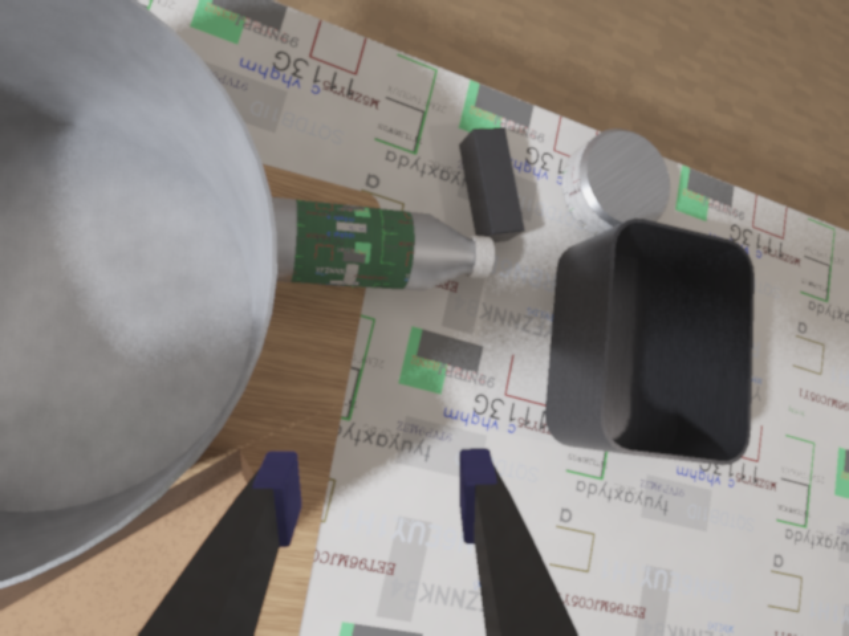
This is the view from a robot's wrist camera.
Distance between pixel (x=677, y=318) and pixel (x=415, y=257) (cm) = 25.4
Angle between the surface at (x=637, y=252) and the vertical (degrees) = 2
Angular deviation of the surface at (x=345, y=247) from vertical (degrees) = 73
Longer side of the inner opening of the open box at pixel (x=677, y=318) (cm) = 16.0
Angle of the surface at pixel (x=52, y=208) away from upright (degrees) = 90
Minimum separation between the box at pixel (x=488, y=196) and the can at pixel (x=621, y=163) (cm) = 5.6
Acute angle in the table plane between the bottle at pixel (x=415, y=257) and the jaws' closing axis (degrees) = 2
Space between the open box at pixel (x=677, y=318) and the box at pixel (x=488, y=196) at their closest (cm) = 4.6
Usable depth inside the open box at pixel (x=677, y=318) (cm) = 7.4
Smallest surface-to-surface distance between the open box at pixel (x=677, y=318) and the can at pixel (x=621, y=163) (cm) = 0.8
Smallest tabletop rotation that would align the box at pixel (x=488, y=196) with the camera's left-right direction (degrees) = 80
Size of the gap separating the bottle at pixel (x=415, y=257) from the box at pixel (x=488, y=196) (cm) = 0.4
